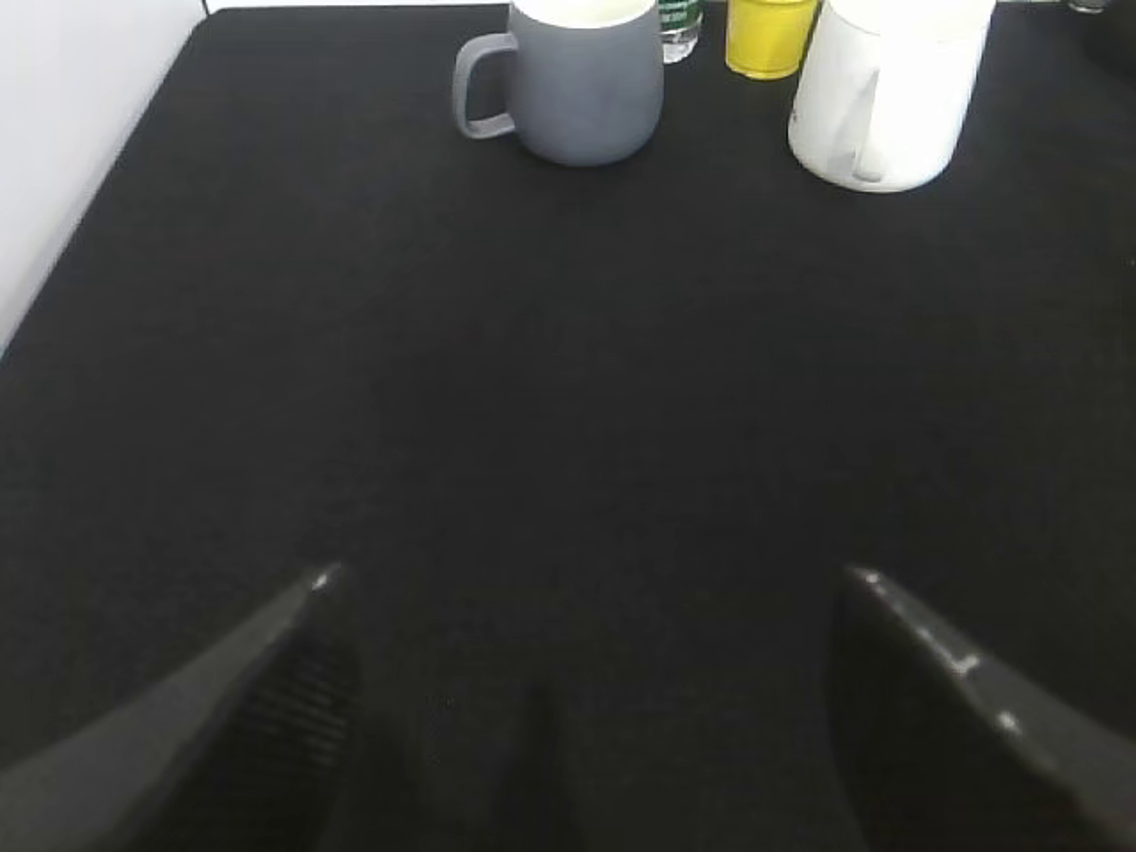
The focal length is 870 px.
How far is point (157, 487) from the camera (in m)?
0.348
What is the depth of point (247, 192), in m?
0.479
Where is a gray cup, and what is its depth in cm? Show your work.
Location: (586, 75)
Edge pixels: (453, 82), (662, 82)
Span in the image = 662 − 453 = 209 px
Physical span ≈ 11.5 cm
Distance from the camera = focal length × physical span / span in the image = 870 × 11.5 / 209 = 47.9 cm
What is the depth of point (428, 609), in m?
0.310
